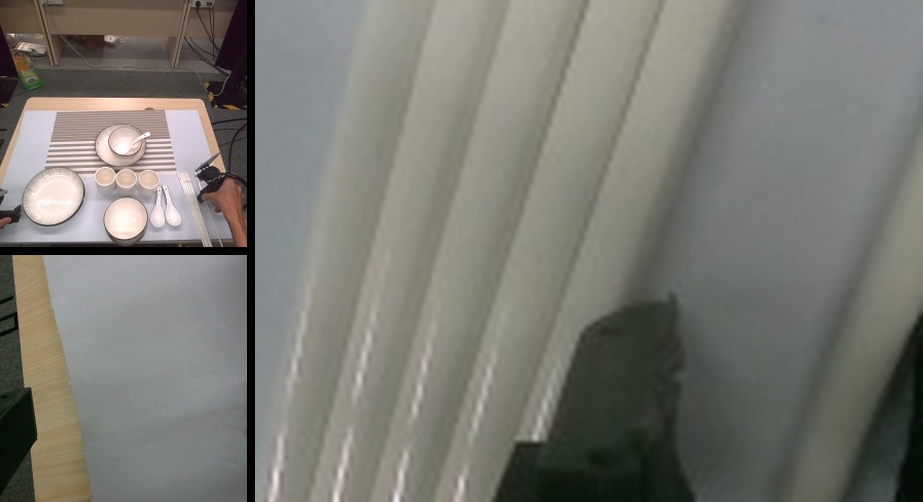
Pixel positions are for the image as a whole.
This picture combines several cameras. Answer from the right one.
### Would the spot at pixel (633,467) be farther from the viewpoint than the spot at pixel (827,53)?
No.

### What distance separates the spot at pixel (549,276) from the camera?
Depth: 0.107 m.

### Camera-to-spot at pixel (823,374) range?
Estimated at 0.106 m.

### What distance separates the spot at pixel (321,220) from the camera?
Roughly 0.109 m.

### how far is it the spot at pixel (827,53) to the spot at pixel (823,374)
~0.033 m

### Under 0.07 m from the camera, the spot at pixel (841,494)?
No.

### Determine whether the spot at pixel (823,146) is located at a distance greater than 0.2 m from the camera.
No.

